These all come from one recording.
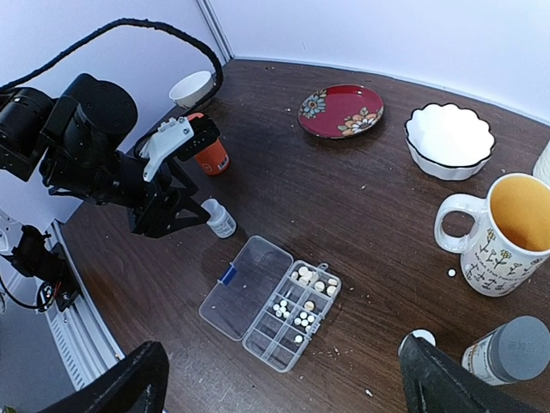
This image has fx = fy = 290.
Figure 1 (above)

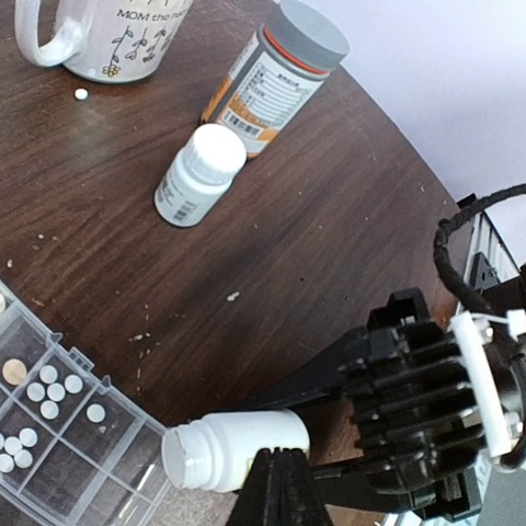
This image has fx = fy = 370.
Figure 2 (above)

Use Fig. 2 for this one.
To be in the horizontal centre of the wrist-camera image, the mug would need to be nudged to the right.
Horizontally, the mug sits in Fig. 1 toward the right.
